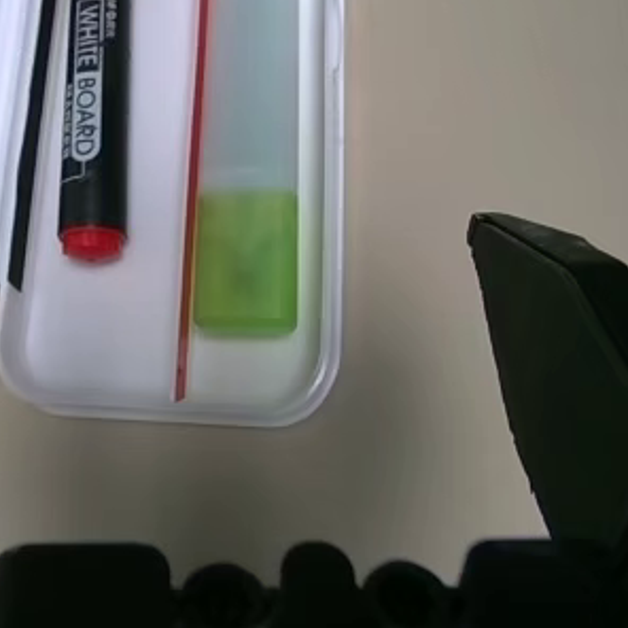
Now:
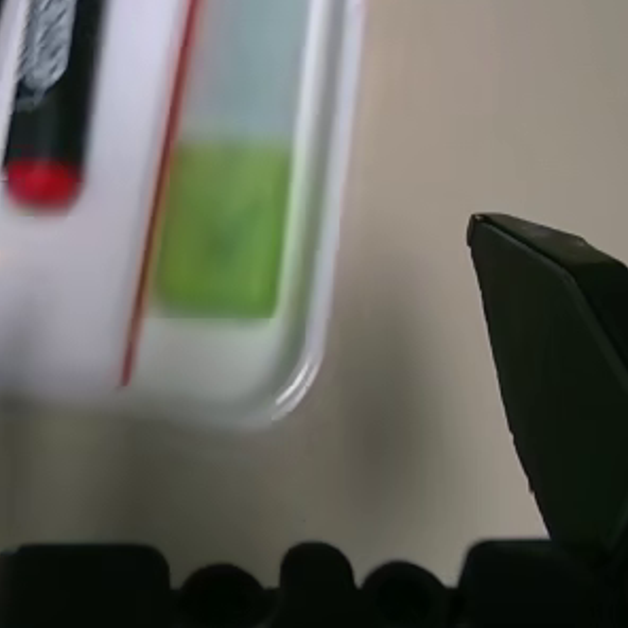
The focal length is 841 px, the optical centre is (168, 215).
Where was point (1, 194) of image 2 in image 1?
[60, 252]
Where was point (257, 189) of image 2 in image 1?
[268, 226]
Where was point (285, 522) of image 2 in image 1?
[324, 498]
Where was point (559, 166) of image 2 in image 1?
[523, 173]
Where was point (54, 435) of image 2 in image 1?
[128, 448]
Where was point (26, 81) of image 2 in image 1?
[69, 162]
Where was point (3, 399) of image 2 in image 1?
[78, 419]
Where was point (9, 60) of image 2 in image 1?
[54, 145]
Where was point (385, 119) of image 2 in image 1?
[371, 152]
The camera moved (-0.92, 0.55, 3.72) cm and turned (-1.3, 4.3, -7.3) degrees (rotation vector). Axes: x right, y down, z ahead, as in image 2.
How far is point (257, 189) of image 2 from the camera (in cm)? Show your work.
Match in image 1: (268, 226)
Lens distortion: small
Without the rotation = (268, 226) rotated by (1.3, -4.3, 7.3) degrees = (204, 215)
Parallax in x = 204 - 257 = -53 px
Pixels from centre = 204 - 168 = 36 px
Depth = (focal length · move right - pixels from centre · move ahead) / parallax = (841 · (-0.92) - 36 · 3.72) / (-53) = (-773.72 - 133.92) / (-53) = -907.64 / (-53) = 17.1 cm
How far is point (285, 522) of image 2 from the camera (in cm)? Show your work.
Match in image 1: (324, 498)
Lens distortion: small
Without the rotation = (324, 498) rotated by (1.3, -4.3, 7.3) degrees = (224, 488)
Parallax in x = 224 - 285 = -61 px
Pixels from centre = 224 - 168 = 56 px
Depth = (focal length · move right - pixels from centre · move ahead) / parallax = (841 · (-0.92) - 56 · 3.72) / (-61) = (-773.72 - 208.32) / (-61) = -982.04 / (-61) = 16.1 cm
